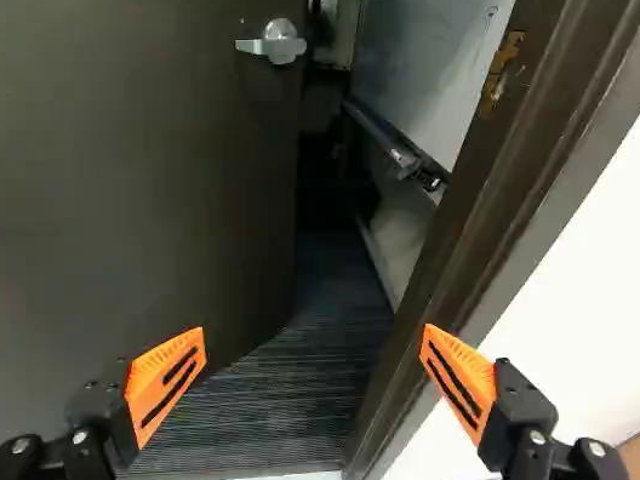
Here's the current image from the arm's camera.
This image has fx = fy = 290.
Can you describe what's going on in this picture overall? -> A dark door with a silvery lever handle stands partly open, showing a dim space with a striped floor and a grey panel with a dark bar across it. A brown frame and a white wall are on the right. Two orange gripper fingers reach in from the lower corners, with nothing held between them.
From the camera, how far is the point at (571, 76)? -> About 22.3cm
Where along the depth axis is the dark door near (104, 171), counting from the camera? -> About 52.4cm
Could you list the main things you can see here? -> Door, lever handle, door frame, striped floor, grey panel, white wall, orange gripper fingers
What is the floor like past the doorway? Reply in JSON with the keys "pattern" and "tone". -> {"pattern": "thin stripes", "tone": "dark grey"}
